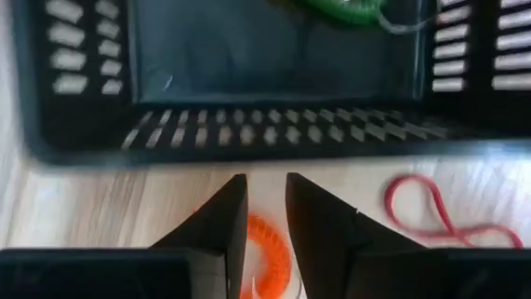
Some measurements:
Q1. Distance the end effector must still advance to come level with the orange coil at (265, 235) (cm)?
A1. about 1.8 centimeters

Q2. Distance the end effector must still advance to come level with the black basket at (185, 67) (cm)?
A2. about 3.0 centimeters

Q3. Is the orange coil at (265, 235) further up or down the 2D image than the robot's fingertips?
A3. down

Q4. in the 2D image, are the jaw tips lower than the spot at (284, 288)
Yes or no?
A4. no

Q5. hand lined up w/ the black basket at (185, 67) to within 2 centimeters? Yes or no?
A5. no

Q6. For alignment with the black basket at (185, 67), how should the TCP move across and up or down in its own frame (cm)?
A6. left 3.4 centimeters, then up 3.9 centimeters

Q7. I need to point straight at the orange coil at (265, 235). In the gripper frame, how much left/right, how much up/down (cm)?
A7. right 0.1 centimeters, then down 3.6 centimeters

